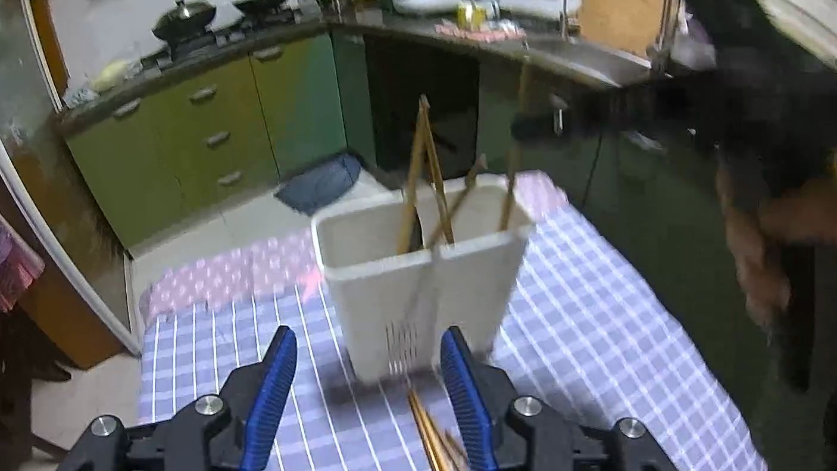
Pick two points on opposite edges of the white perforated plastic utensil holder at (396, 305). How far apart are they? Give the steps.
Physical span ≈ 13.2 cm
Opposite edges: (332, 300), (525, 246)
Span in the image = √((525 - 332)² + (300 - 246)²) = 200 px
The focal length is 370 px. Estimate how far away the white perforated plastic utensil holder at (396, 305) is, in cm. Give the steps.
Depth = focal length × physical span / span in the image = 370 × 13.2 / 200 = 24.4 cm
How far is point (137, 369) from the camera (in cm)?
115.4
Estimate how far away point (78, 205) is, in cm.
114.5
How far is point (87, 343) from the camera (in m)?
1.085
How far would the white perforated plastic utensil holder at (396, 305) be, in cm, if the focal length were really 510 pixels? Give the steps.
Depth = focal length × physical span / span in the image = 510 × 13.2 / 200 = 33.7 cm
